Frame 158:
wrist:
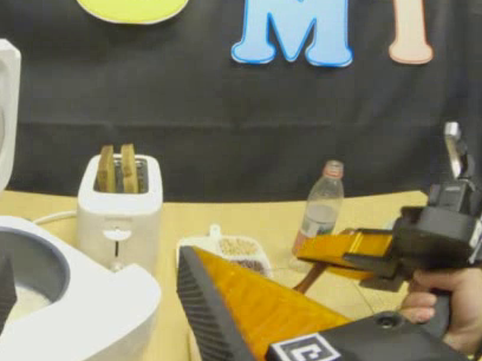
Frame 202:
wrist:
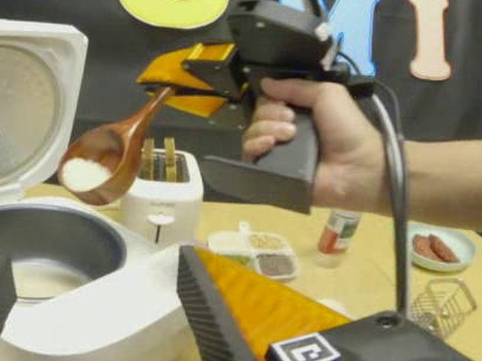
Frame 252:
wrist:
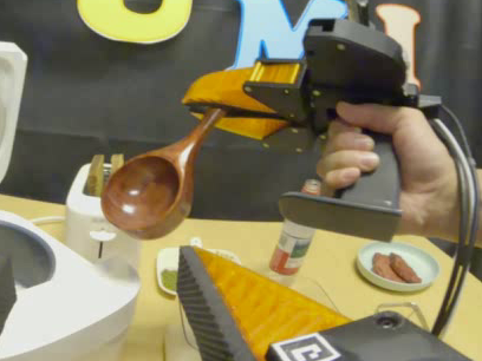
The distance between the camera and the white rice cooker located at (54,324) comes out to 292 mm.
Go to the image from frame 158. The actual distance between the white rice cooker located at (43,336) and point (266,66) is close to 851 mm.
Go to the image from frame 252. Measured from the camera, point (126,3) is 837 mm away.
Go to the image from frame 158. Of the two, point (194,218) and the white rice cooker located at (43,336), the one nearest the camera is the white rice cooker located at (43,336).
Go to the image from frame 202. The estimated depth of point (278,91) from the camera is 279 mm.
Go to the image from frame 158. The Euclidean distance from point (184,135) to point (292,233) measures 396 mm.
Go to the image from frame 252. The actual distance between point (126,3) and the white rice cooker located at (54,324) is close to 876 mm.
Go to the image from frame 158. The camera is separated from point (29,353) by 252 mm.
